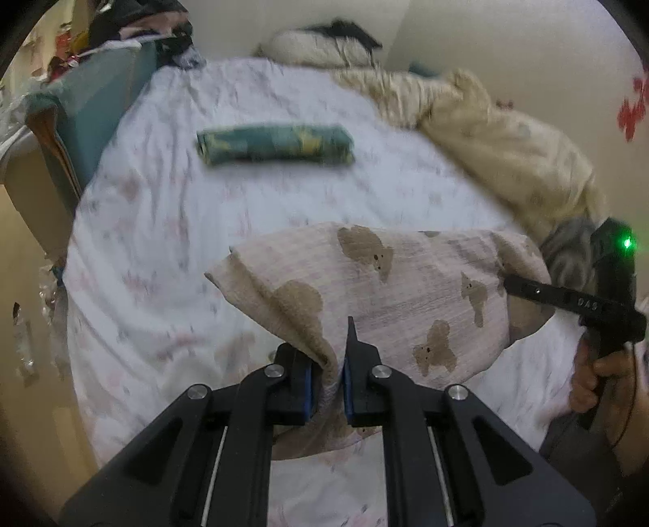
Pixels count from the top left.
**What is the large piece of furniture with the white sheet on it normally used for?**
Sleeping or resting

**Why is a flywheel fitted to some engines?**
A flywheel stores rotational energy to keep the engine turning smoothly.

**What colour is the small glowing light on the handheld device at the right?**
The glowing light is green.

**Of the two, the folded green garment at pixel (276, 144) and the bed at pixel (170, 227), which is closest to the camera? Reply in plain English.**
The bed, I think.

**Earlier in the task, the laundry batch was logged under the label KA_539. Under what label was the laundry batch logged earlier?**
The laundry batch was logged under the label KA_539.

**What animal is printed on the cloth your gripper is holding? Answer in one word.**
Bear

